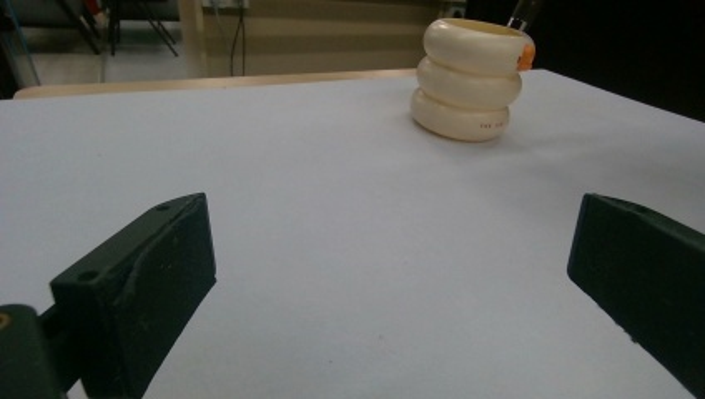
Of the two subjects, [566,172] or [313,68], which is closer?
[566,172]

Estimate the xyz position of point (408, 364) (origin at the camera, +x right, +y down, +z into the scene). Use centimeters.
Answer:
(2.4, 7.1, 15.6)

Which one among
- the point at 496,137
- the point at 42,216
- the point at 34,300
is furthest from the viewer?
the point at 496,137

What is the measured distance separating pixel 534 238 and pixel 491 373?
11.5cm

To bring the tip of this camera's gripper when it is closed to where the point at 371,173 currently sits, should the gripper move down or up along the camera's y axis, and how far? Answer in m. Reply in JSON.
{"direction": "up", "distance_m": 0.023}

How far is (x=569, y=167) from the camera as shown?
1.120ft

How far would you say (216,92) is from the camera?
0.394m

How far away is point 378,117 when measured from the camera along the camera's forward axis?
38.8 centimetres

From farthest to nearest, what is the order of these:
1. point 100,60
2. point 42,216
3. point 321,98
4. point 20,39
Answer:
point 100,60 → point 20,39 → point 321,98 → point 42,216

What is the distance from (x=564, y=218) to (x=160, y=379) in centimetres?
27.0

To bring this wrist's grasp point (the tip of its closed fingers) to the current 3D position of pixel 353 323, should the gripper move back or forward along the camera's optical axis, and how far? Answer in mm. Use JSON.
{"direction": "forward", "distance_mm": 59}

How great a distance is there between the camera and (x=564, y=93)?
54.9 cm

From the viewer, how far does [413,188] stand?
275 mm

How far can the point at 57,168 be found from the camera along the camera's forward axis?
24.0cm

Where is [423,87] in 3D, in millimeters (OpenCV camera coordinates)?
(69, -111, 356)

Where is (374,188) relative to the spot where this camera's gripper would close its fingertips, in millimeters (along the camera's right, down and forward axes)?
(7, -10, 157)

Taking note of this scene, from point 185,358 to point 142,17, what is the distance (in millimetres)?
3556

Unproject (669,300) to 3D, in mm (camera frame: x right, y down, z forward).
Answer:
(62, 20, 70)

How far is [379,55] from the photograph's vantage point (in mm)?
1779

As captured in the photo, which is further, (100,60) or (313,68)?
(100,60)

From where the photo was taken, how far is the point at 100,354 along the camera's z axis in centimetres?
5.7

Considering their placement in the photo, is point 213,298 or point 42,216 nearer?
point 213,298

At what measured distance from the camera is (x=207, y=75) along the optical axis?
4.853 ft

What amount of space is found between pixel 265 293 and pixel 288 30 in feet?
5.143

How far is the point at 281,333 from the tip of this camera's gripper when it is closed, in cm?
8.7

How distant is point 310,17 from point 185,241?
5.494ft

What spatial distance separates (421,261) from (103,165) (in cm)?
22.6
